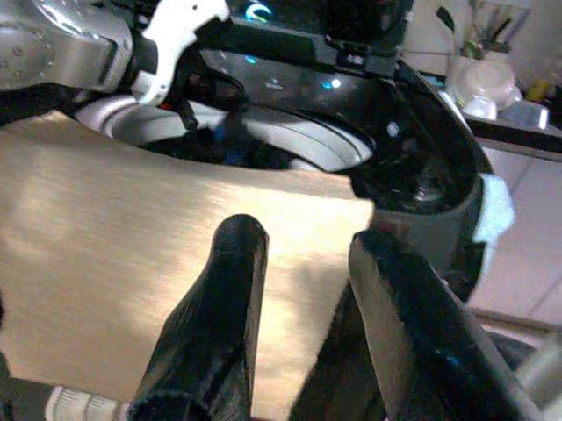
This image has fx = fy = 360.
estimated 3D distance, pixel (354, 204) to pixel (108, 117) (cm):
41
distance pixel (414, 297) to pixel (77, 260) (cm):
31
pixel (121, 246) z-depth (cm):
29
